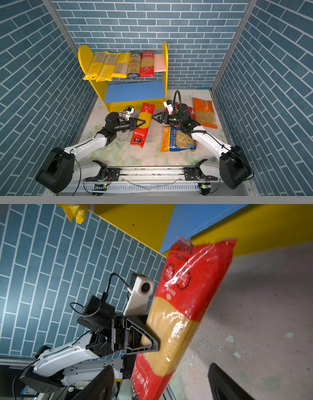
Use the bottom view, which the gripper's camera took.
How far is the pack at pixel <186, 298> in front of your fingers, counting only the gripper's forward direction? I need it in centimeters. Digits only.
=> 4.6
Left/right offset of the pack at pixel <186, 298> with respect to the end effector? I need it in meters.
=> right 0.030
